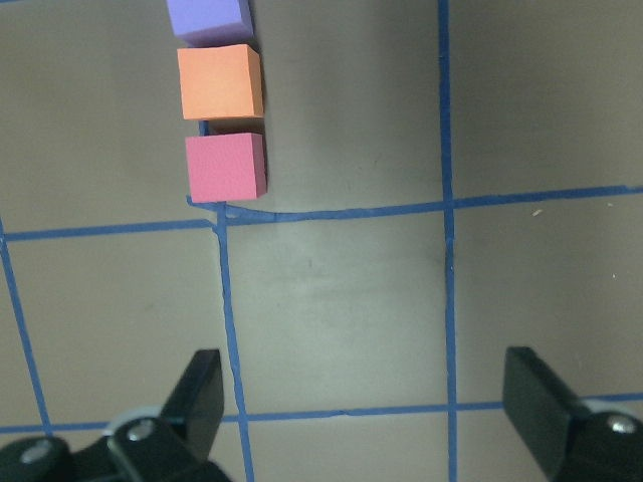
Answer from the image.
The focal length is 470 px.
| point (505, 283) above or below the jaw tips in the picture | above |
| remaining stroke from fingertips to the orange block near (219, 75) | 0.288 m |
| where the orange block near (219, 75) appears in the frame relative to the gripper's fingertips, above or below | above |
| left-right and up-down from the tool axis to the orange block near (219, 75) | left by 0.116 m / up by 0.128 m |
